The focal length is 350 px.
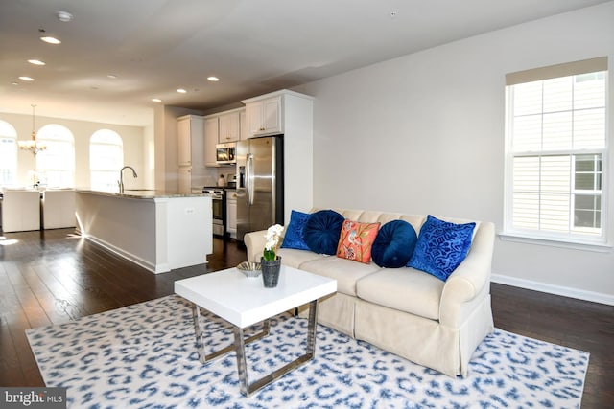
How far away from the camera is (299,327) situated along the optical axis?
8.91 feet

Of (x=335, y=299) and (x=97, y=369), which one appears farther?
(x=335, y=299)

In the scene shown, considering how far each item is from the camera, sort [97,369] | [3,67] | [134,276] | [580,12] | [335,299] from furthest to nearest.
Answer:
[3,67], [134,276], [580,12], [335,299], [97,369]

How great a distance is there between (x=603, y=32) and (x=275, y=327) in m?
3.82

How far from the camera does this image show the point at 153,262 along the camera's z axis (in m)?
4.29

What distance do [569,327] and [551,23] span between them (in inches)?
109

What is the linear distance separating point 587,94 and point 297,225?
2.98 m

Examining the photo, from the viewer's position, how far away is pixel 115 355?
2.26 metres

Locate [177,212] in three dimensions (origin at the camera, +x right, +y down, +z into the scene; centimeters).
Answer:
(-161, 10, 438)

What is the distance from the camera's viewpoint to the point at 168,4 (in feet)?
10.4

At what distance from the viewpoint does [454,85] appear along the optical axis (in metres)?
4.05

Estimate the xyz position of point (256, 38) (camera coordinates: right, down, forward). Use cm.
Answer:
(-56, -186, 394)

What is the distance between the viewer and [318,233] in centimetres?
318

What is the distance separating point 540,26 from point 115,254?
5962 mm

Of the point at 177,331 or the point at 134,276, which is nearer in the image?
the point at 177,331

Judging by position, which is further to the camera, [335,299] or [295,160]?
[295,160]

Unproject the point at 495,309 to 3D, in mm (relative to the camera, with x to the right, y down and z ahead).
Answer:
(1655, 926, 3094)

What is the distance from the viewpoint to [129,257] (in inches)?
192

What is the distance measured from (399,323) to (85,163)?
34.5 feet

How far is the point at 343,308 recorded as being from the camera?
2.55 meters

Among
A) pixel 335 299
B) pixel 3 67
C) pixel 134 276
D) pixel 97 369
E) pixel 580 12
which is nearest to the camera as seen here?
pixel 97 369

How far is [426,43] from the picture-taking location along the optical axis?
13.3 feet

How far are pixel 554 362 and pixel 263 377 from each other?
1.80 meters
